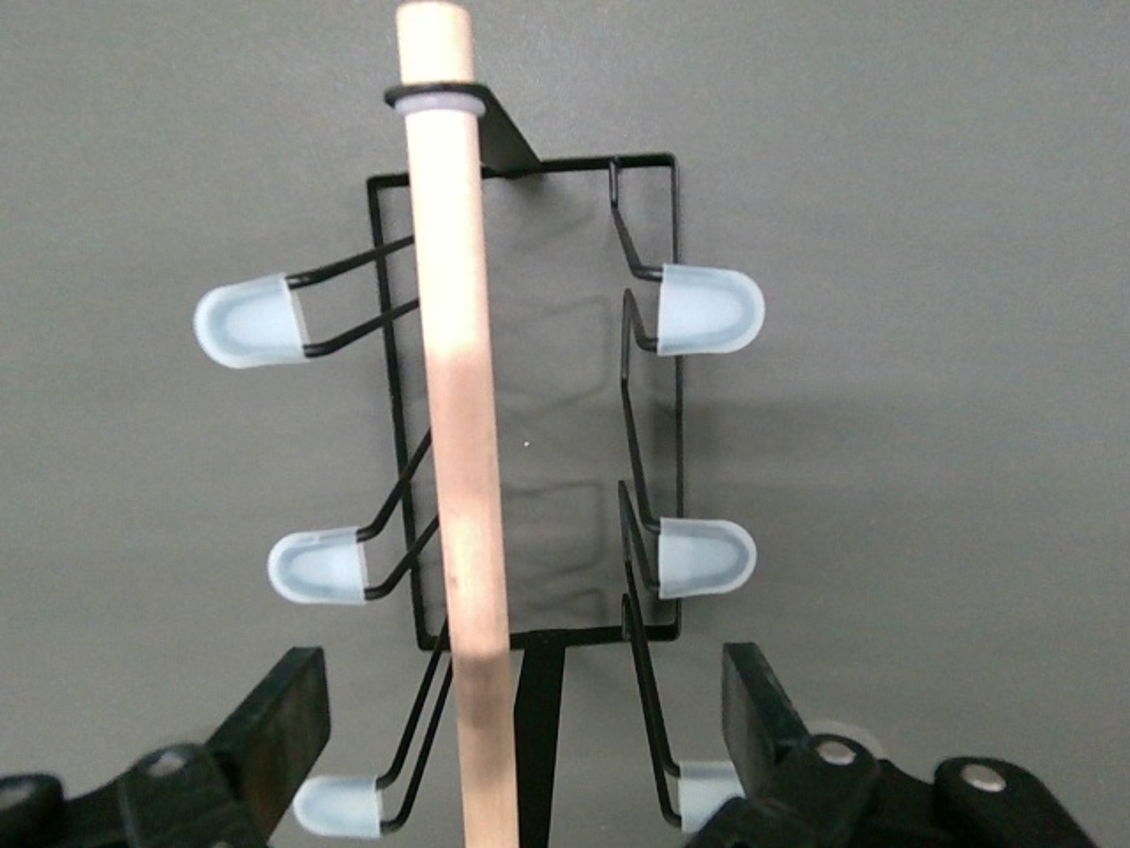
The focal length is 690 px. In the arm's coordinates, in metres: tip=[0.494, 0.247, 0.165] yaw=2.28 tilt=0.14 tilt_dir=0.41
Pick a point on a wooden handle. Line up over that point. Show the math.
Wooden handle: pixel (433, 30)
Going straight down, the gripper lands at: (527, 690)
Gap right in the picture ≈ -0.010 m
Gap up in the picture ≈ 0.140 m
Picture right, in the arm's axes = (cos(yaw), sin(yaw)) = (cos(2.28), sin(2.28)) = (-0.651, 0.759)
Picture up, in the arm's axes = (-sin(yaw), cos(yaw)) = (-0.759, -0.651)
Move = gap right · picture right + gap up · picture up = -0.010 · (-0.651, 0.759) + 0.140 · (-0.759, -0.651) = (-0.100, -0.099) m
Target = tip + move = (0.494, 0.247) + (-0.100, -0.099) = (0.394, 0.148) m
Distance to move = √((-0.100)² + (-0.099)²) = 0.141 m
Already lined up (within 0.02 m)? 0.141 ≥ 0.02, so no
